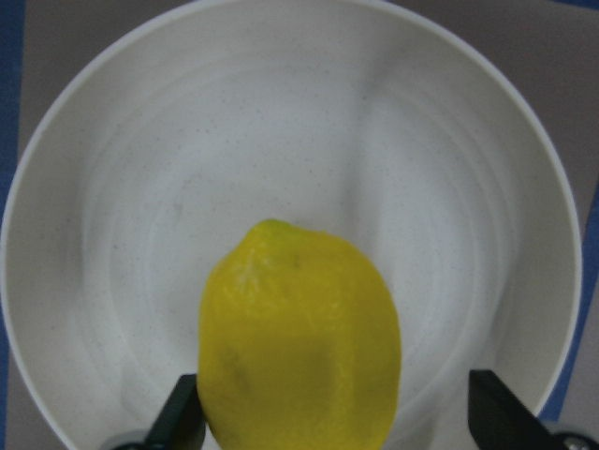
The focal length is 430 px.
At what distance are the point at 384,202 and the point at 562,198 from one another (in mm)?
59

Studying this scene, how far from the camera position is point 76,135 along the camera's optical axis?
5.72 inches

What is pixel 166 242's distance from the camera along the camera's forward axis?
16.6 centimetres

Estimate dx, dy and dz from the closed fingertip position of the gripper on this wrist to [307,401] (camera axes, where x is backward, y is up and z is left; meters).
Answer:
(0.043, 0.010, 0.010)

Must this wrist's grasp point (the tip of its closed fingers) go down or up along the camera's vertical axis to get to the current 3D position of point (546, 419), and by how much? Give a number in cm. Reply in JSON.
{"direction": "down", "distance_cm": 2.6}

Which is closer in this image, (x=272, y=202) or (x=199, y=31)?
(x=199, y=31)

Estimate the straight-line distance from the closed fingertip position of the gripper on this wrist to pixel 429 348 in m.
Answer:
0.044

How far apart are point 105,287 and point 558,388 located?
19.2 cm

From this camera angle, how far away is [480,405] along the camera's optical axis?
0.444 ft

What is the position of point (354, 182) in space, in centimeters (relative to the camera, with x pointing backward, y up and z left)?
(-16.4, 1.7, -2.0)

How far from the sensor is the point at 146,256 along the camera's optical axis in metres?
0.167

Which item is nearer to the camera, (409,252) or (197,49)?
(197,49)

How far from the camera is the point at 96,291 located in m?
0.166

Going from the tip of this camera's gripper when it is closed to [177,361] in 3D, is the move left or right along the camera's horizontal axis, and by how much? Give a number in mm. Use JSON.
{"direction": "left", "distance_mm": 62}

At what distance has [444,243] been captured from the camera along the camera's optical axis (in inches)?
6.61

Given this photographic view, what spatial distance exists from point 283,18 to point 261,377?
4.28 inches

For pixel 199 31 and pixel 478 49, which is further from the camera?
pixel 478 49

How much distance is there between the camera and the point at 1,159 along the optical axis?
16.5cm

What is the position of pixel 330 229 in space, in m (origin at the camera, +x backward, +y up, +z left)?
(-0.167, -0.001, -0.012)

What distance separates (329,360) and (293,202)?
0.067m

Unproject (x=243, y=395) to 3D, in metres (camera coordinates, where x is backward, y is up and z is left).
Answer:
(-0.120, -0.047, 0.016)

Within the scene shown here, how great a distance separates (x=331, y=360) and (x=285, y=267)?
0.028 m

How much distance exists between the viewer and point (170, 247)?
167 mm

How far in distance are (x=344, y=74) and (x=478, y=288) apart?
0.315 feet

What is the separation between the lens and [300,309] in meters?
0.115
